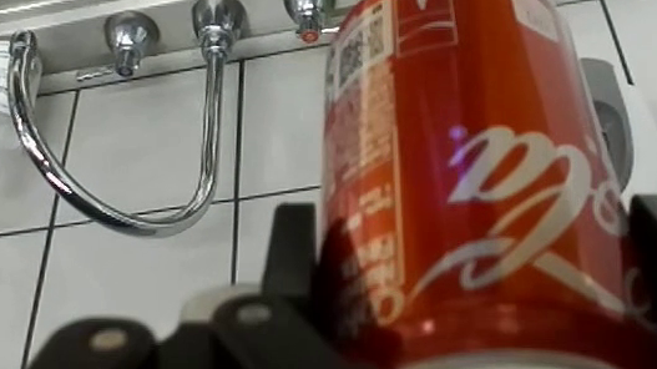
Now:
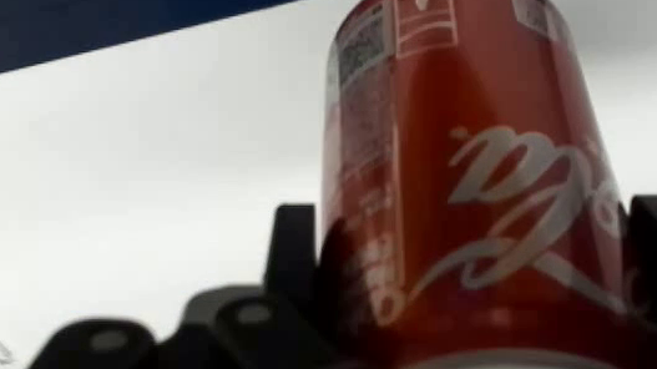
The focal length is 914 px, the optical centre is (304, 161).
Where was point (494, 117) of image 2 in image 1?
moved
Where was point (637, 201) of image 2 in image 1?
on the gripper
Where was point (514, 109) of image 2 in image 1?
moved
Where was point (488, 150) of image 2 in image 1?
moved
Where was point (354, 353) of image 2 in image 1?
on the gripper
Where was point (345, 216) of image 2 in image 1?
on the gripper
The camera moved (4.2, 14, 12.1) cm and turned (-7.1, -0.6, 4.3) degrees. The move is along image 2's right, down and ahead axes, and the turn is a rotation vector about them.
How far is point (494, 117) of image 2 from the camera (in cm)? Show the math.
In image 1: it moved, so can't triangulate
Depth by eye ~ 14.6 cm
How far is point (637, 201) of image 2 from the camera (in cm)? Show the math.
In image 1: it moves with the camera, so can't triangulate
Depth by eye ~ 16.2 cm
